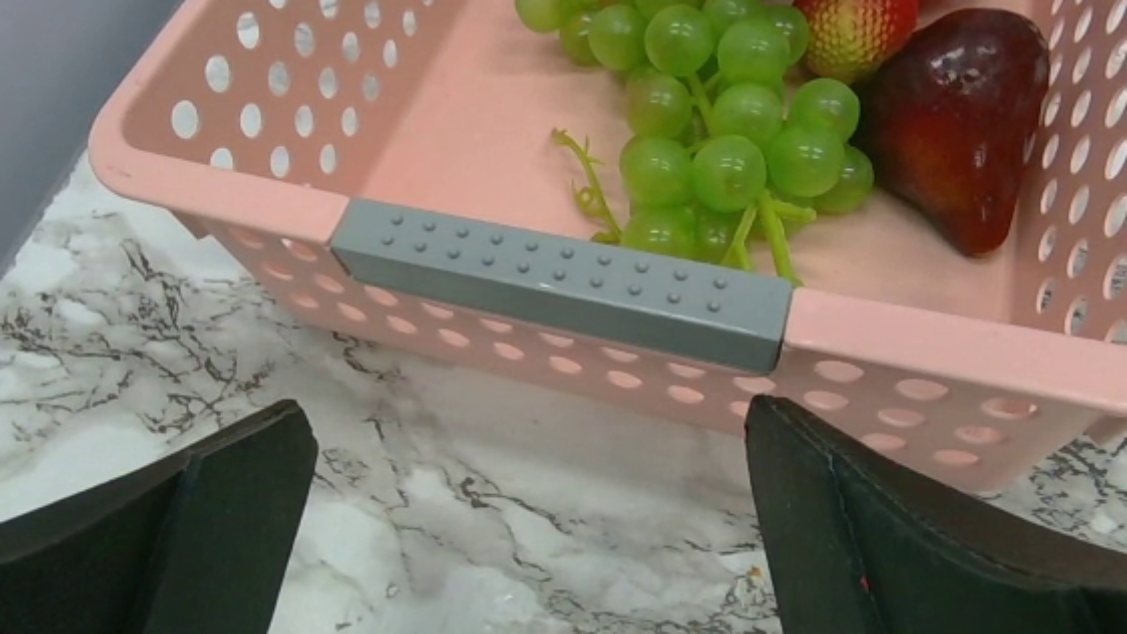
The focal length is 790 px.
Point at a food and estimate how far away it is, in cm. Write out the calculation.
Location: (951, 107)
Endpoints: (920, 209), (974, 9)
Apparent size = √((974 - 920)² + (209 - 9)²) = 207 px
Actual size ≈ 5.1 cm
Distance from the camera = focal length × actual size / apparent size = 790 × 5.1 / 207 = 19.5 cm
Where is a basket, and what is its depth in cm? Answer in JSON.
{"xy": [341, 115], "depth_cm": 23.3}
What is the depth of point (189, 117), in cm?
18.1
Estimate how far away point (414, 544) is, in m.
0.194
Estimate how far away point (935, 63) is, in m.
0.195
